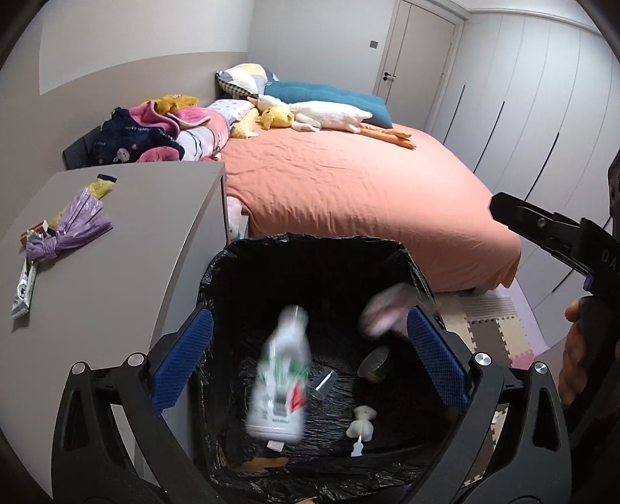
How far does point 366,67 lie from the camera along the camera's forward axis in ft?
7.240

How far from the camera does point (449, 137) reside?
94.08 inches

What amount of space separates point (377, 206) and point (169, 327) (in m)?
0.829

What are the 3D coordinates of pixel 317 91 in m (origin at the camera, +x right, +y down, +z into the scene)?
(0.045, -1.224, 1.582)

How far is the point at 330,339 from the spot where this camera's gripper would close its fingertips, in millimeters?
386

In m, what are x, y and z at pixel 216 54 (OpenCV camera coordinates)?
(-0.667, -1.357, 1.164)

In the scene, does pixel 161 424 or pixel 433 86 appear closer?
pixel 161 424

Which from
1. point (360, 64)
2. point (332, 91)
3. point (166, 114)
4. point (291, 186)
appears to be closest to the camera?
point (166, 114)

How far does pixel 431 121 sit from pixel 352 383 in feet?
11.114

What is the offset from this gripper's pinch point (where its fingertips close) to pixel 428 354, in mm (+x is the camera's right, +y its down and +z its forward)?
(49, 10, -46)

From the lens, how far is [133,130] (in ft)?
1.442

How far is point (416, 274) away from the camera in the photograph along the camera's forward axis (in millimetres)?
363

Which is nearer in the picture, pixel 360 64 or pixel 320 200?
pixel 320 200

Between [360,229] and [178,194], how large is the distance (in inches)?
26.64

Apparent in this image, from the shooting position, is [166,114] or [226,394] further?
[166,114]

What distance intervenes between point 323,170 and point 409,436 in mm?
982

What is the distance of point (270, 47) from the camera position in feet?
6.432

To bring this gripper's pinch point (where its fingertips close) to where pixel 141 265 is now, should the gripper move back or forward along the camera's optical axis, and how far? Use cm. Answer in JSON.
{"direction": "forward", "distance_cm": 7.4}

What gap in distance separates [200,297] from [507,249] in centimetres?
140.2

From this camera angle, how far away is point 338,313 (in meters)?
0.513

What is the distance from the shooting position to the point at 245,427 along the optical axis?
33.4 cm

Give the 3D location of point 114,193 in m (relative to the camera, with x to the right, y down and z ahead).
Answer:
(-0.315, -0.086, 0.276)

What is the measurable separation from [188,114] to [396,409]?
3.478 feet

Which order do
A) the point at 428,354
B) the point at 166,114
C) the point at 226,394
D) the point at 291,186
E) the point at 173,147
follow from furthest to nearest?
the point at 291,186
the point at 166,114
the point at 173,147
the point at 226,394
the point at 428,354

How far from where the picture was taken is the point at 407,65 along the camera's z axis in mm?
2154

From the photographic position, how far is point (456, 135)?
224.7 centimetres

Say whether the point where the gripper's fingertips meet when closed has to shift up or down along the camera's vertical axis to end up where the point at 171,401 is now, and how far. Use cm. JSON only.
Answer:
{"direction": "down", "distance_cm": 2.1}
